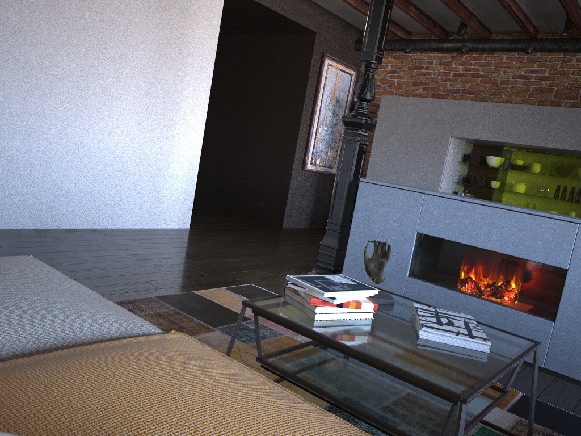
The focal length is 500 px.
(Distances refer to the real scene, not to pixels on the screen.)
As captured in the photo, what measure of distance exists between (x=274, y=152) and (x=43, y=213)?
3.14 m

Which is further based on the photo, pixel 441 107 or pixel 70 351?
pixel 441 107

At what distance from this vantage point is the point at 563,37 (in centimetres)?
540

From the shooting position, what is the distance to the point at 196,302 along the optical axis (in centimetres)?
284

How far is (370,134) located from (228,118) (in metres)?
1.98

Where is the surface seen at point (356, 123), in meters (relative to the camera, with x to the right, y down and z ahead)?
(0.48, -0.72, 3.68)

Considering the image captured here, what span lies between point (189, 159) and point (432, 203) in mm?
2687

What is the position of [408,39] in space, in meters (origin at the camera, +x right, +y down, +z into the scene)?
(1.47, -2.26, 6.25)

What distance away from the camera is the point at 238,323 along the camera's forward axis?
5.47ft

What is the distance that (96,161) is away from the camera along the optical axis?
13.9 feet

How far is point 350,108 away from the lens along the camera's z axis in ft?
22.8

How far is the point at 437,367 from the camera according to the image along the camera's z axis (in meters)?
1.38

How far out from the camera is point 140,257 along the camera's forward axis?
12.0 ft

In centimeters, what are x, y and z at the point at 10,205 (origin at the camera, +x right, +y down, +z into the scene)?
(-211, -12, 378)

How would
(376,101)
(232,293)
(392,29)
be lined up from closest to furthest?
1. (232,293)
2. (392,29)
3. (376,101)

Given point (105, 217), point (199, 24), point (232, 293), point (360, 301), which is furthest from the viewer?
point (199, 24)

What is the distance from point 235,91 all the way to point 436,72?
2.64 meters

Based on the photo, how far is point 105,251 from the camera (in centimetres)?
363

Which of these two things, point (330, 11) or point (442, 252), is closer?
point (442, 252)

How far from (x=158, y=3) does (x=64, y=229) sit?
6.88ft

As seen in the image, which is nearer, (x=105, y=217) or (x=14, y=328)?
(x=14, y=328)

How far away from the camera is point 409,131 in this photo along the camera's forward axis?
5735mm

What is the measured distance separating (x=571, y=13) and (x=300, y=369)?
4468 mm
